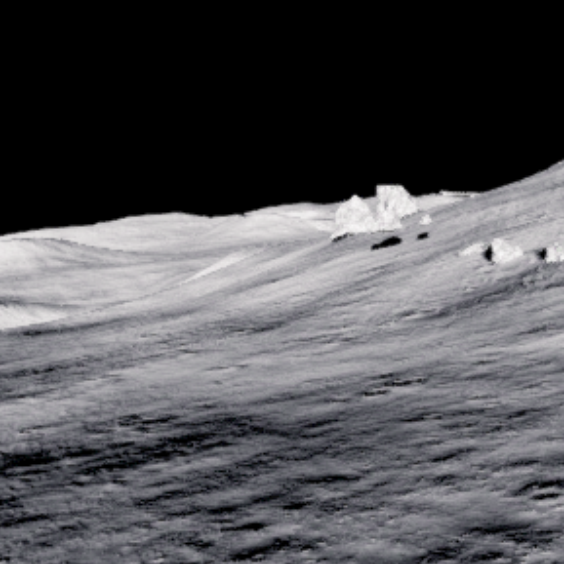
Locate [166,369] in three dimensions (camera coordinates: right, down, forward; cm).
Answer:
(-560, 452, 3152)

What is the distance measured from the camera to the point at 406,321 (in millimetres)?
28815

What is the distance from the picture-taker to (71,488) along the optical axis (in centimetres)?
1408

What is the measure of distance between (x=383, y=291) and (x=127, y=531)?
29.9 m

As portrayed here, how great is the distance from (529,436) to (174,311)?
54.3 metres

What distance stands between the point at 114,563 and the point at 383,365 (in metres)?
12.8

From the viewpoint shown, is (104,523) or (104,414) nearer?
(104,523)

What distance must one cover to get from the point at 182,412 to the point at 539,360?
1129cm

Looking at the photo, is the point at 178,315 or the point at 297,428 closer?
the point at 297,428

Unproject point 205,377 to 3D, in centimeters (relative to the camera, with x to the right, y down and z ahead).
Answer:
(-319, 420, 2694)

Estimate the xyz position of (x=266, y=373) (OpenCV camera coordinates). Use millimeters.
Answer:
(-583, 3696, 24576)

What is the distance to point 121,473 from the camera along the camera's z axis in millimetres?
14577

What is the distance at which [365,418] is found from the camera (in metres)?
14.6

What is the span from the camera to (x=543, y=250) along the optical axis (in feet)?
113

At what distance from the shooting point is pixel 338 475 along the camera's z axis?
11.0 metres

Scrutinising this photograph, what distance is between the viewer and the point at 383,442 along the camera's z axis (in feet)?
40.8

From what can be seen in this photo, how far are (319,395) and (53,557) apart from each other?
9873mm

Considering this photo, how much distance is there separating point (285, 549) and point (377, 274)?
38.7m

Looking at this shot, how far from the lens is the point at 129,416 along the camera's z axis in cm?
2178

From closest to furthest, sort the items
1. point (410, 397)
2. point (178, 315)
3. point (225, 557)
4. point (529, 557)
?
point (529, 557), point (225, 557), point (410, 397), point (178, 315)

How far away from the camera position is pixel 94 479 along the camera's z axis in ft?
47.7

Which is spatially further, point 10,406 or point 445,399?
point 10,406

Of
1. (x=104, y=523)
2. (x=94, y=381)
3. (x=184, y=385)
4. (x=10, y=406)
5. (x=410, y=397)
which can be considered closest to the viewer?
(x=104, y=523)
